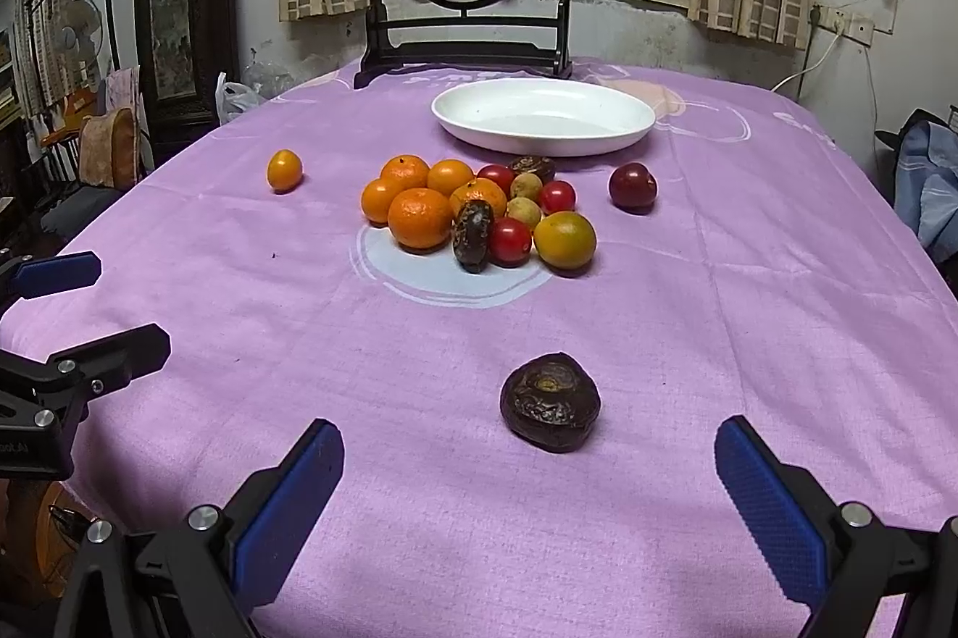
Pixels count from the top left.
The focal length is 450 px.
In the real world, how wide is the dark brown fruit at (551, 402)? 4.2 cm
depth check: the white plastic bag vs the white plate, which is farther the white plastic bag
depth of the dark brown fruit at (551, 402) 18.0 cm
